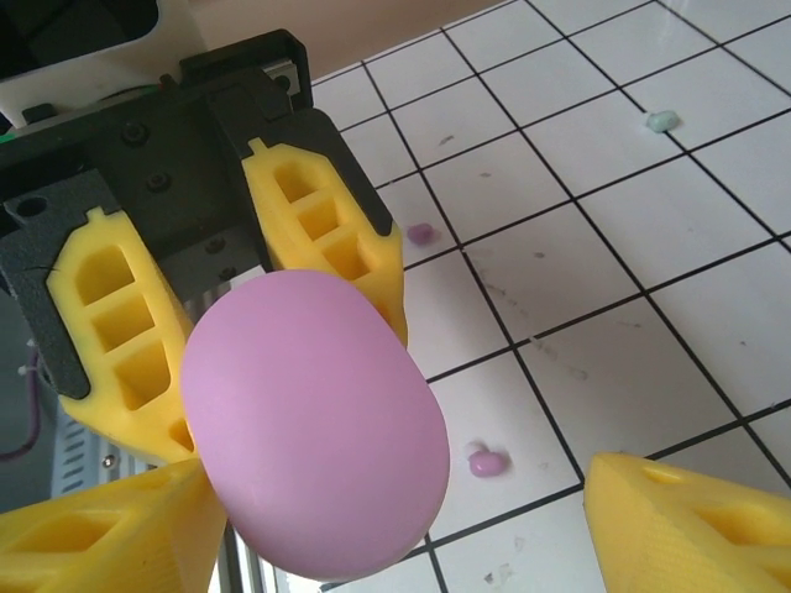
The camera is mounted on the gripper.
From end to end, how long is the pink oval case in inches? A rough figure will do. About 2 inches.
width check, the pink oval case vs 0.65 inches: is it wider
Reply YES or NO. YES.
